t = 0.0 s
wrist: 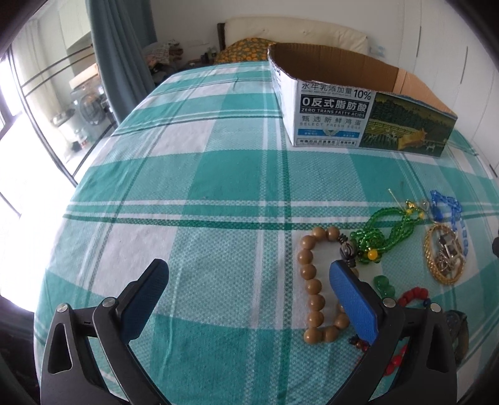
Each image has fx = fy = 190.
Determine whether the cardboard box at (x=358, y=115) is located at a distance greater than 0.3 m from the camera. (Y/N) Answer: N
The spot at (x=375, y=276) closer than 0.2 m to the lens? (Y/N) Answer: Y
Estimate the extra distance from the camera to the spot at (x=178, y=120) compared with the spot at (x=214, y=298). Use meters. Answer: 0.148 m
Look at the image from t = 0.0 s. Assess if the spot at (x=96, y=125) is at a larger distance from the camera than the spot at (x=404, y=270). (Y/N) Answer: Y
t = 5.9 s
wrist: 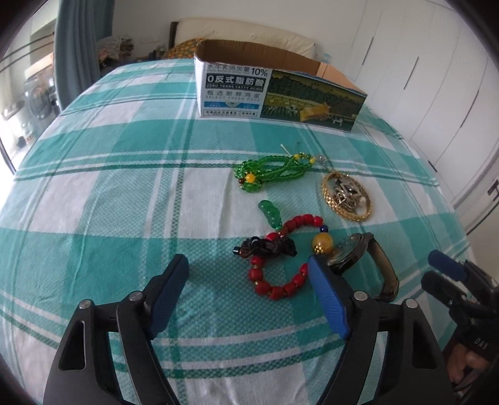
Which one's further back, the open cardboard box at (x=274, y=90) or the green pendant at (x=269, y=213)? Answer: the open cardboard box
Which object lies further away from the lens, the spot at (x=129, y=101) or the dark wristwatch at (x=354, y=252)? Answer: the spot at (x=129, y=101)
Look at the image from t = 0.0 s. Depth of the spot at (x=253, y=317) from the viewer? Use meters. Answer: 0.112 m
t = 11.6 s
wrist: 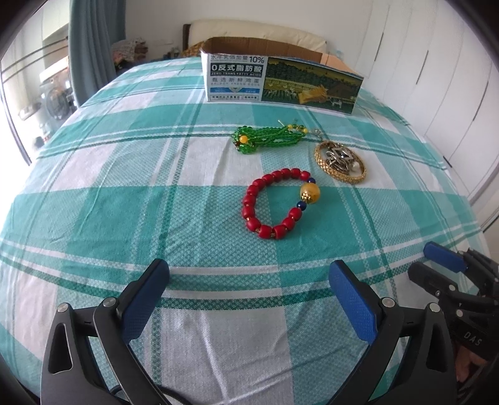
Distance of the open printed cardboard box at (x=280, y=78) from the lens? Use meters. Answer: 0.245 m
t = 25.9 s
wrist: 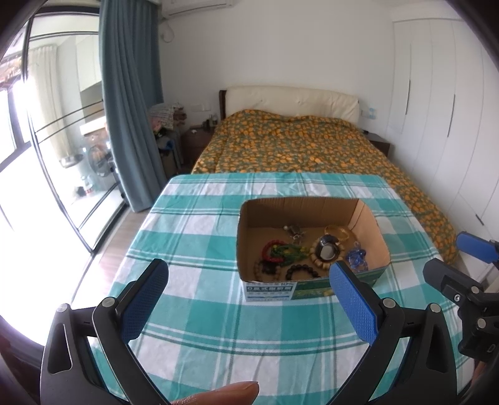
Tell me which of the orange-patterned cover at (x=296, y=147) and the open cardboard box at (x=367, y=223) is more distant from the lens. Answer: the orange-patterned cover
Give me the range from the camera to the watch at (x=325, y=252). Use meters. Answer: 0.390 m
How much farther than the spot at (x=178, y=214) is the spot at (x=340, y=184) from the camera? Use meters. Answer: 0.100 m
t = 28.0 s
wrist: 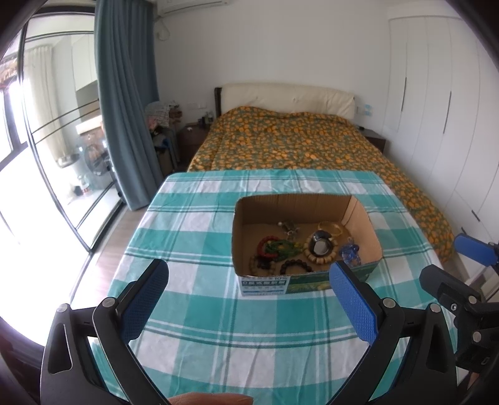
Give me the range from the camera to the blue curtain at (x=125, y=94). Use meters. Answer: 1.206 m
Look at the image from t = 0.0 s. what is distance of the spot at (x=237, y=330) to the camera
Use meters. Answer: 0.107 m
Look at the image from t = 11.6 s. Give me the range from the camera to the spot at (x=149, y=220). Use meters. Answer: 0.131 m
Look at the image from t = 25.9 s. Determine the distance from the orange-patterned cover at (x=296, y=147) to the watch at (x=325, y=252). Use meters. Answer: 1.447 m
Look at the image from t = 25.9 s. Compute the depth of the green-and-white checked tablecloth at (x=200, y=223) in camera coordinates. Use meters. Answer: 0.507 m
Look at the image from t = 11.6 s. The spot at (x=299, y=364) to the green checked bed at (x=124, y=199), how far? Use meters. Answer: 0.177 m
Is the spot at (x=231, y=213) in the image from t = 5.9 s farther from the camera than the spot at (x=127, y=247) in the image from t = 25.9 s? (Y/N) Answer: N
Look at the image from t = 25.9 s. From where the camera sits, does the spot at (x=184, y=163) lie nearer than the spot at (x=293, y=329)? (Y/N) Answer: N
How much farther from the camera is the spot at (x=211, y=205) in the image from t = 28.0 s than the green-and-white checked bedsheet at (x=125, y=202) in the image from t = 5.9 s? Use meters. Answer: 0.428 m
